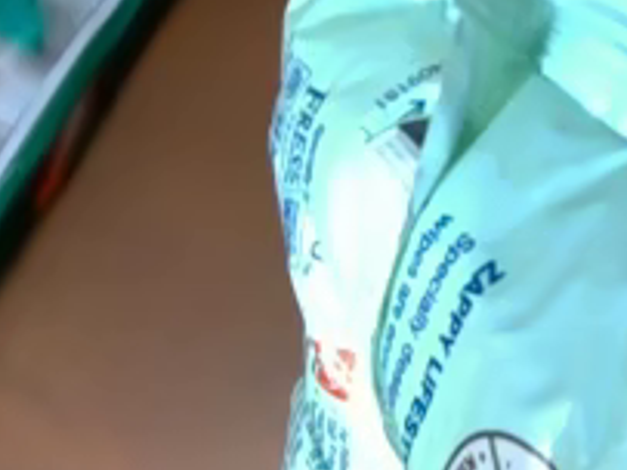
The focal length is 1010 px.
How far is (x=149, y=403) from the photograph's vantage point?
1.063 feet

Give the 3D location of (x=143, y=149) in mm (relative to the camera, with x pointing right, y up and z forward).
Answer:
(-53, 28, 340)

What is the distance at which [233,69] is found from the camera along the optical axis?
1.082 feet

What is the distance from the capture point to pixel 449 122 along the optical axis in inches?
3.54

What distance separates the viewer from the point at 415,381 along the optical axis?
0.266 ft

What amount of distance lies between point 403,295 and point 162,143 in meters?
0.260

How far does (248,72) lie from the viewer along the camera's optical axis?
327 millimetres

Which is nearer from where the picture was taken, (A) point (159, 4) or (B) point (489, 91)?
(B) point (489, 91)

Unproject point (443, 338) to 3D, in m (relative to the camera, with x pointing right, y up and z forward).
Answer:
(0.011, -0.008, 0.080)

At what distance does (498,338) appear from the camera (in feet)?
0.250

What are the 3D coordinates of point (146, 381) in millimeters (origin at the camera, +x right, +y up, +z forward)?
(-49, -45, 326)

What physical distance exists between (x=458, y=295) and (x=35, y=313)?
286 mm

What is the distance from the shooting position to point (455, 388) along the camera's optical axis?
0.255 ft

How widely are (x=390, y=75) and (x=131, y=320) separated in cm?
24.2

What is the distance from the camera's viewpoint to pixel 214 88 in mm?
332

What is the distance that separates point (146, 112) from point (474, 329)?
0.275 metres

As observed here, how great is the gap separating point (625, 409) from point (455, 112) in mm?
33

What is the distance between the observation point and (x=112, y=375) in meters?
0.332
